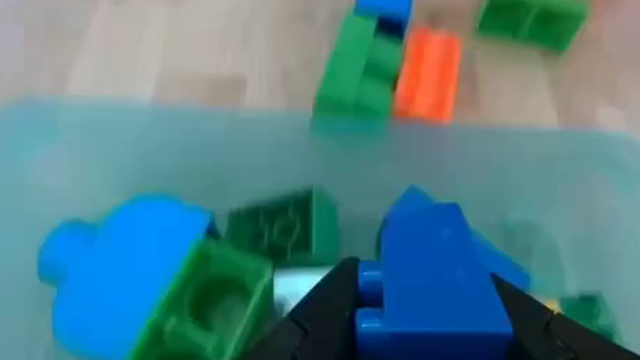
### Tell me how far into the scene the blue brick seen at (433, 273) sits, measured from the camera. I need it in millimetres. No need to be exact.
83

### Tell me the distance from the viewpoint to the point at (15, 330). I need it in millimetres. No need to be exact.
192

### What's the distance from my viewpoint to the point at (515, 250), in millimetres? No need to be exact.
217

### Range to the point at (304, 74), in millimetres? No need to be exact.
268

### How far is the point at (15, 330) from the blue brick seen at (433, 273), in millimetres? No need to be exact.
187

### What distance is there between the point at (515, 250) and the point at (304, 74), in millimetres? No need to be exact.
153

